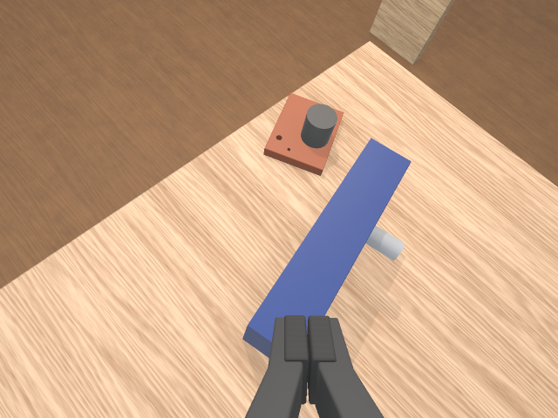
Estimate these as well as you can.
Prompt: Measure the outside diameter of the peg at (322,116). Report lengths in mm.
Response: Around 35 millimetres

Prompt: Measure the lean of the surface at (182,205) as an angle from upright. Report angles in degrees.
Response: Around 90°

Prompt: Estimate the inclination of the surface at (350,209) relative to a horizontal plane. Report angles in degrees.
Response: Around 0°

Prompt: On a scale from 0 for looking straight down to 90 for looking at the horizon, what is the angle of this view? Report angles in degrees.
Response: Around 26°

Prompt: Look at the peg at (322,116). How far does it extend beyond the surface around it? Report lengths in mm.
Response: Around 38 millimetres

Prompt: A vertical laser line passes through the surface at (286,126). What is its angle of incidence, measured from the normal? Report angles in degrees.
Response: Around 0°

